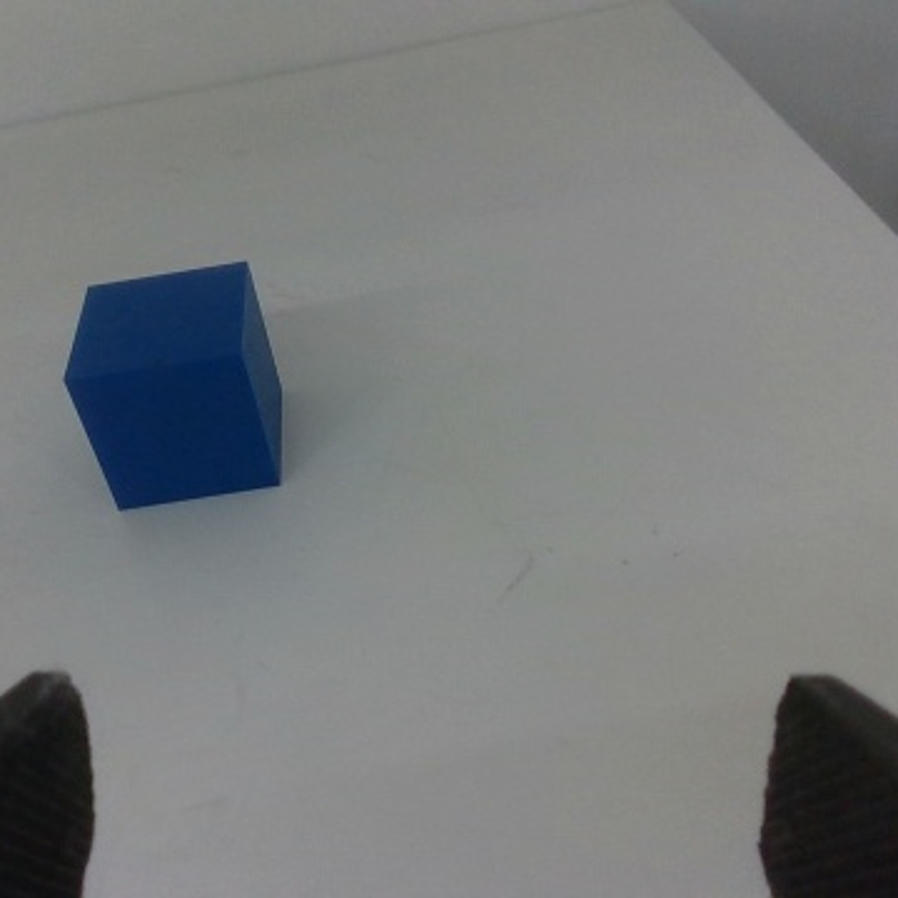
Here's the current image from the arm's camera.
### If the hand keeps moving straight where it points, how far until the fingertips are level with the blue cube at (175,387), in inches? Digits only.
7.9

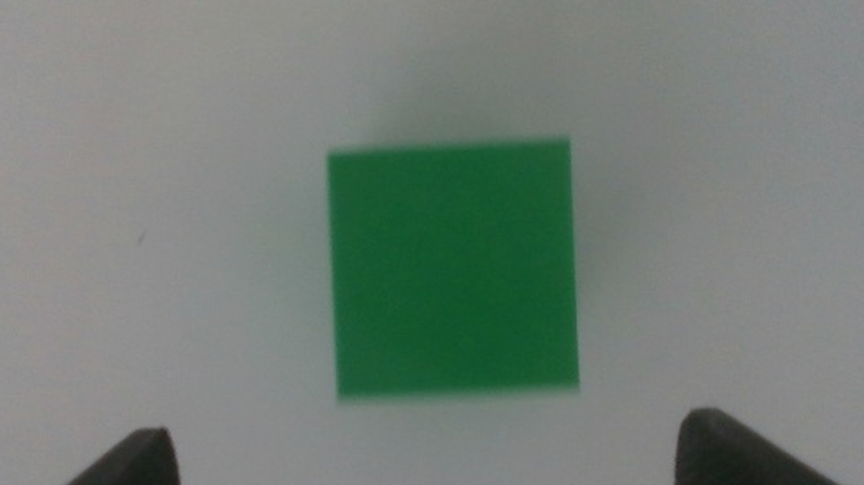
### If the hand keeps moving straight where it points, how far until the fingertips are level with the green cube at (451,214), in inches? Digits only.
2.0

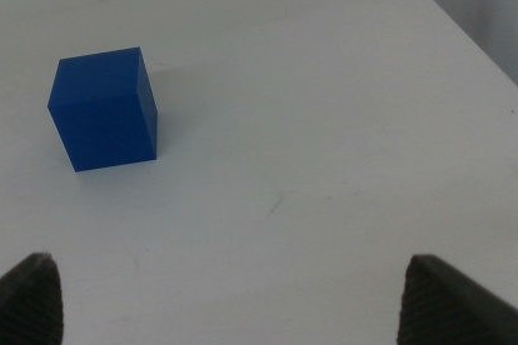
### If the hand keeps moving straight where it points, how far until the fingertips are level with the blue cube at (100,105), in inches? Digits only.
7.9

